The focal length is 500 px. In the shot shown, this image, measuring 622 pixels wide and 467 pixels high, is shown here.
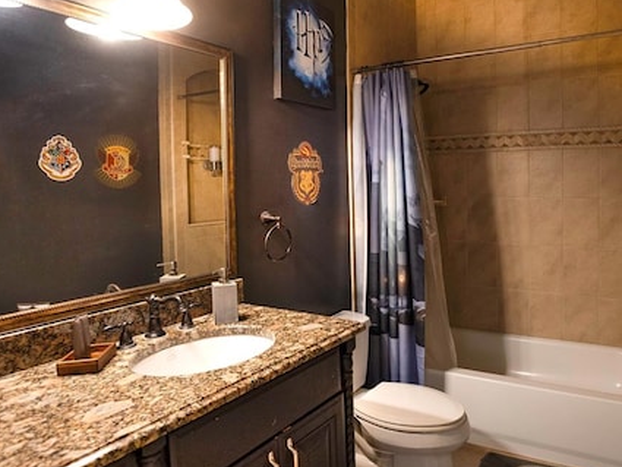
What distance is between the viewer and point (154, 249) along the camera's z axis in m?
1.64

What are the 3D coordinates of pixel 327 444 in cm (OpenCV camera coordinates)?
(5, 60, 139)

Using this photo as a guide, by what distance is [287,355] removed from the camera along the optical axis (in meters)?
1.26

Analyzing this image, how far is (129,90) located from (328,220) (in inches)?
44.1

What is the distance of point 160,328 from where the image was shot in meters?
1.49

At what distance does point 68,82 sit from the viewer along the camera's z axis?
4.66 ft

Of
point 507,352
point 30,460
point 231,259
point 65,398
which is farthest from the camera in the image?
point 507,352

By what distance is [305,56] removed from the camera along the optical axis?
222 centimetres

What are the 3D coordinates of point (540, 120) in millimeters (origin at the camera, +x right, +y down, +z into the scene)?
(1377, -675, 2847)

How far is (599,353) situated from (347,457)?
6.57ft

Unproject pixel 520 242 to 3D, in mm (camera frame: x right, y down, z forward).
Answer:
(1311, 55, 2971)

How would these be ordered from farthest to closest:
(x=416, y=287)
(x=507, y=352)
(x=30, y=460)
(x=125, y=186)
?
(x=507, y=352) > (x=416, y=287) > (x=125, y=186) > (x=30, y=460)

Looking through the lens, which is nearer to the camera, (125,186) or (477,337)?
(125,186)

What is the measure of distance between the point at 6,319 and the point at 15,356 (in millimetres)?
89

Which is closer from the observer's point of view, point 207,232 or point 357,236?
point 207,232

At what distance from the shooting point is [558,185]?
282 centimetres

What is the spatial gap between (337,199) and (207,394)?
1.58 metres

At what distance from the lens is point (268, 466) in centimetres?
118

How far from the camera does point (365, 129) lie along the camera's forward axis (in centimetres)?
250

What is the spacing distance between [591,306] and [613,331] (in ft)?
0.60

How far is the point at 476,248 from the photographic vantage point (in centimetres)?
312

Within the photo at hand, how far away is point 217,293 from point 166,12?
86 centimetres

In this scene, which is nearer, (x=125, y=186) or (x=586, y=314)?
(x=125, y=186)
